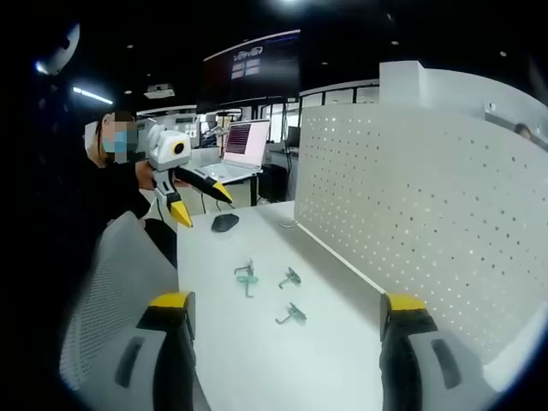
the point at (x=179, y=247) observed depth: 426 mm.
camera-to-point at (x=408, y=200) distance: 256 mm.
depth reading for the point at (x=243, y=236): 508 mm.
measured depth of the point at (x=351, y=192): 374 mm.
